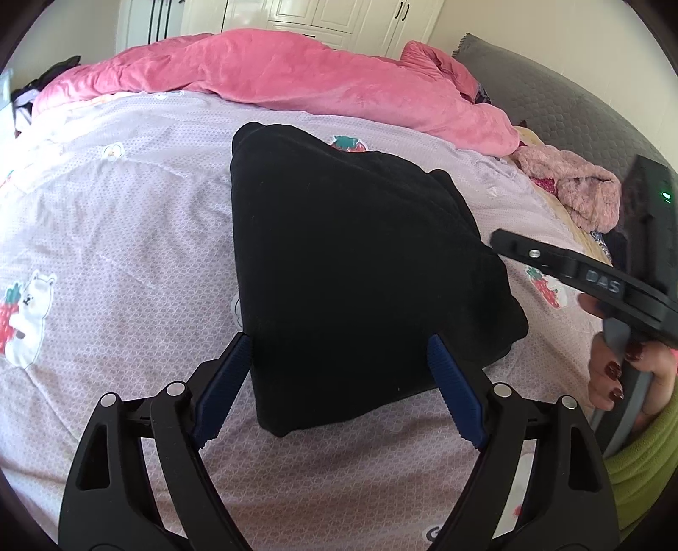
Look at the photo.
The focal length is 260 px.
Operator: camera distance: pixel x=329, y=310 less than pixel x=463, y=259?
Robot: Yes
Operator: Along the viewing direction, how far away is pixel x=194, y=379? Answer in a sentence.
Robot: I'd estimate 0.074 m.
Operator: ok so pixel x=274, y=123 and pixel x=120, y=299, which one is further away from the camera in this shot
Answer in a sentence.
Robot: It's pixel x=274, y=123.
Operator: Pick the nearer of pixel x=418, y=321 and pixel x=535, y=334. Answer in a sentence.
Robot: It's pixel x=418, y=321.
